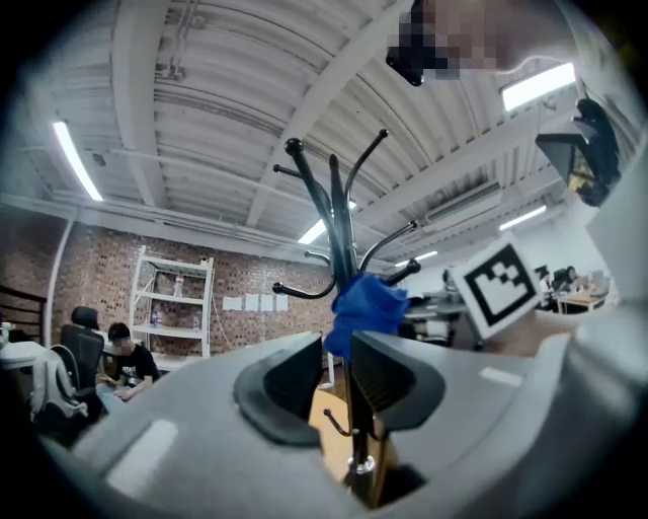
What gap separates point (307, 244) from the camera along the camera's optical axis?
8.834 ft

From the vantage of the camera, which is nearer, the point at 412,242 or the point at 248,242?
the point at 248,242

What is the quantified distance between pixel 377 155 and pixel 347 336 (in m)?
1.88

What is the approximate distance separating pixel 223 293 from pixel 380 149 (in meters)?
2.81

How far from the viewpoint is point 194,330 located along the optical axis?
4.252 feet

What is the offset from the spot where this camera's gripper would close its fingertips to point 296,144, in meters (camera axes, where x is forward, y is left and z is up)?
(0.025, 0.042, 0.171)

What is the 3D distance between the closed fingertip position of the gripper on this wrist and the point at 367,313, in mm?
53

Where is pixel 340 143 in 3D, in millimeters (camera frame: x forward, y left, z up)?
(1346, -119, 1165)

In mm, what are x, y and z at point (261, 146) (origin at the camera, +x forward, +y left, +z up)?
(1291, 692, 1141)

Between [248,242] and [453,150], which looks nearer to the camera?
[453,150]

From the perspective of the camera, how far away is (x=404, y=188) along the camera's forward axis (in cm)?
185.4

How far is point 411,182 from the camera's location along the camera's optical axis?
1.77m

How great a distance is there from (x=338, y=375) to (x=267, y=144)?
3460 mm

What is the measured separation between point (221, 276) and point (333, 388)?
2.40 metres

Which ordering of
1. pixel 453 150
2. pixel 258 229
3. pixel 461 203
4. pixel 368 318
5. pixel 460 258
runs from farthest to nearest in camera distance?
pixel 460 258 → pixel 258 229 → pixel 461 203 → pixel 453 150 → pixel 368 318

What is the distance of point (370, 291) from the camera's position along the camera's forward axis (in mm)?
163

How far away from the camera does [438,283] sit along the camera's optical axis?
3580 mm

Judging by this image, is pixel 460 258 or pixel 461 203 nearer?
pixel 461 203

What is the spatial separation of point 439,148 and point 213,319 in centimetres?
370.7

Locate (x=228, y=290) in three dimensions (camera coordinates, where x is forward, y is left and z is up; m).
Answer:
(2.067, 1.546, -0.509)

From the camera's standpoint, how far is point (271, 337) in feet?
7.29

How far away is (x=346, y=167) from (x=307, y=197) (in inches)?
27.73

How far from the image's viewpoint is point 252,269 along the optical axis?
2.42 meters

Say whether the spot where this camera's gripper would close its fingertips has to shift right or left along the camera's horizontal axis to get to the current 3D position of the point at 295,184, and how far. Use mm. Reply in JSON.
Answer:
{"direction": "left", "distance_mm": 448}

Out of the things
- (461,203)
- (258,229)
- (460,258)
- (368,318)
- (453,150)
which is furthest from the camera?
(460,258)

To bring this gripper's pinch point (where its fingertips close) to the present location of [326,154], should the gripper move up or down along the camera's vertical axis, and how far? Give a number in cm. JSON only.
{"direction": "up", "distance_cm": 116.2}

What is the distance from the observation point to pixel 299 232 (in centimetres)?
294.5
